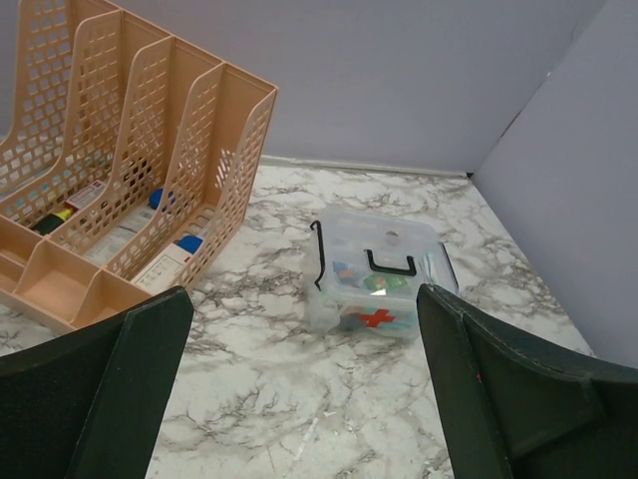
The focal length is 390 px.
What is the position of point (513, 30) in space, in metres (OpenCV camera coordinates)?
(0.401, -0.449, 0.812)

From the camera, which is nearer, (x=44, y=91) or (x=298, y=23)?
(x=44, y=91)

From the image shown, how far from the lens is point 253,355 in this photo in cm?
56.3

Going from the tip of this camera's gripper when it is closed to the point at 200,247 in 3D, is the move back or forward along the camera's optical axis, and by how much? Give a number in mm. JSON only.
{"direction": "forward", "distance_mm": 395}

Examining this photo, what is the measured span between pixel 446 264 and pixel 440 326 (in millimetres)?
528

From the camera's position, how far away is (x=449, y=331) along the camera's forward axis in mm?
116

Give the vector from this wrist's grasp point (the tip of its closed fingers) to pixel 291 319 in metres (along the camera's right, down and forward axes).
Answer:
(-0.042, 0.101, 0.473)

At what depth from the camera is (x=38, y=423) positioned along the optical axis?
6.9cm

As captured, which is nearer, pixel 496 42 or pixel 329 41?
pixel 329 41

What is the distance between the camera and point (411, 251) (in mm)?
620

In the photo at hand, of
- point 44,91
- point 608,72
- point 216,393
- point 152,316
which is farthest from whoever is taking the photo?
point 608,72

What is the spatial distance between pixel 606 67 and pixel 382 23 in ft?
1.63

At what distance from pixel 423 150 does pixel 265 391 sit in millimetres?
737

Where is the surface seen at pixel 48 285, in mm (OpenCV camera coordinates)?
(-351, 53, 495)

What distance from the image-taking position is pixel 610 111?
0.81 meters

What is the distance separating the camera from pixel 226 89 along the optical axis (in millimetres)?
549

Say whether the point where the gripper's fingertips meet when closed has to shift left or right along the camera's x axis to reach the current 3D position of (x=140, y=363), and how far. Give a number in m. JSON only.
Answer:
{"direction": "left", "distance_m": 0.043}

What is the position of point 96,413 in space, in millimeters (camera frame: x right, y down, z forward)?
(-50, 38, 86)

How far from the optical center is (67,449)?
77 millimetres

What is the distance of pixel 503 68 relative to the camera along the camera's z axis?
88.3cm

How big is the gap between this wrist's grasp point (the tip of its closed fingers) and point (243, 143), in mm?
396

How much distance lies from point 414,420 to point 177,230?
0.48 meters

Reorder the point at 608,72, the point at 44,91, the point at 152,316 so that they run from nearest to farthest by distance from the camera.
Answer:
1. the point at 152,316
2. the point at 44,91
3. the point at 608,72

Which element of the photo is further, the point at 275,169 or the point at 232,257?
the point at 275,169

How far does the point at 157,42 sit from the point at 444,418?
22.00 inches

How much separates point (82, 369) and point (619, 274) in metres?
0.97

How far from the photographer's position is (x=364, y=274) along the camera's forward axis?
557 mm
